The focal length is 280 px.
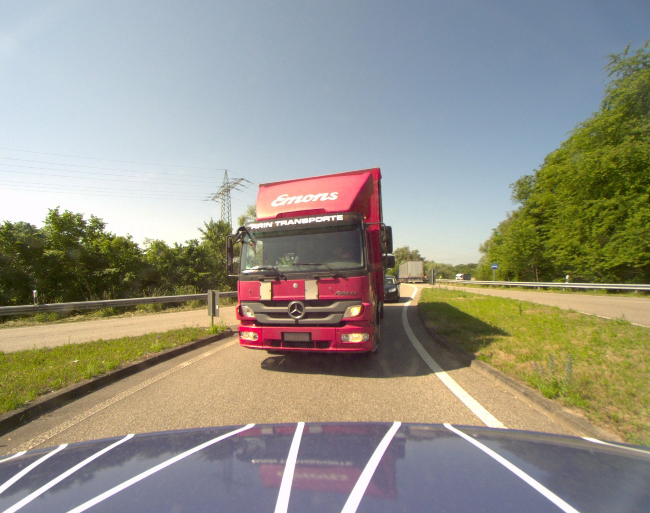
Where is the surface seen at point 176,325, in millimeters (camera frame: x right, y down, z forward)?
(-5525, 2554, 9848)

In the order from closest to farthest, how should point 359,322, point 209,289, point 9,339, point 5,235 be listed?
point 359,322
point 9,339
point 5,235
point 209,289

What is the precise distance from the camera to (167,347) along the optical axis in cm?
598

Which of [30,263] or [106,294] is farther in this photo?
[106,294]

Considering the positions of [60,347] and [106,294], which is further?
[106,294]

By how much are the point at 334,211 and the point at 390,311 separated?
8.97 m

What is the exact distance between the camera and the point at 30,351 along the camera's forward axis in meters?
6.47

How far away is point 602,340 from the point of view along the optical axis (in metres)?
6.21

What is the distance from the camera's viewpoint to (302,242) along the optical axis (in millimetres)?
5095

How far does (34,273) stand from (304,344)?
1967 centimetres

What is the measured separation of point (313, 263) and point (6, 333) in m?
11.7

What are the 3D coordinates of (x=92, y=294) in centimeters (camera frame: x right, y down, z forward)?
(-1492, 244, 1683)

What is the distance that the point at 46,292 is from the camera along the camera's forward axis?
1596 cm

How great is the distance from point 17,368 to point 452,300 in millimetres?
15931

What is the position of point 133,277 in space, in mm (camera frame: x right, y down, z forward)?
(-12646, 1382, 17528)

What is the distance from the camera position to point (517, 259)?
38.2 metres

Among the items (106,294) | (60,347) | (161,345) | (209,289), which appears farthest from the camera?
(209,289)

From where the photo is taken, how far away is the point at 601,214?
25176mm

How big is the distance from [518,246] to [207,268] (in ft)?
107

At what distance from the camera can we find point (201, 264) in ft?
85.3

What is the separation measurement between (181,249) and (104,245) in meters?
6.64

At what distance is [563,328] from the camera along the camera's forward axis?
7.43 m

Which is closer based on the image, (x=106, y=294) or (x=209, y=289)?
(x=106, y=294)
